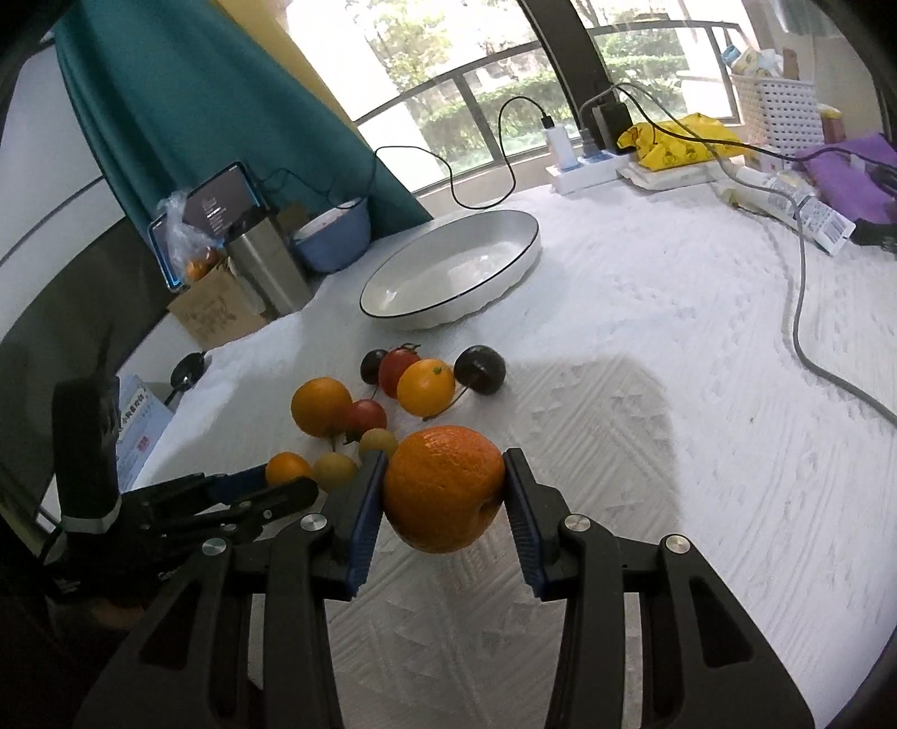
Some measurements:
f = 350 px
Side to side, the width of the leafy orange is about 0.04 meters.
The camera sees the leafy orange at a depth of 0.09 meters.
